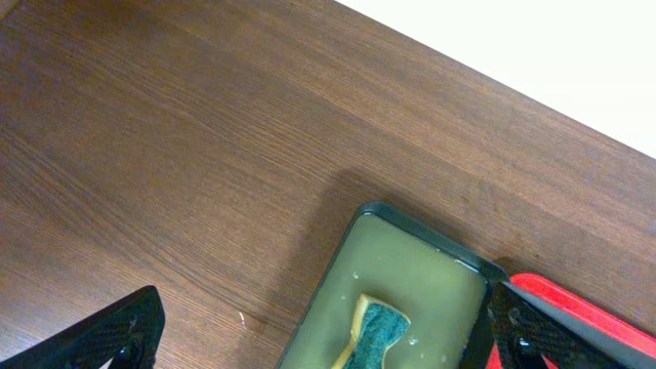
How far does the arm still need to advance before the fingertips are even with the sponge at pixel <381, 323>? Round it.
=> Close to 17 cm.
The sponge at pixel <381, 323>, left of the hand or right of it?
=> My answer: right.
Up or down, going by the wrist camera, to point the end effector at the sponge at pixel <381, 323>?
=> Down from the camera's view.
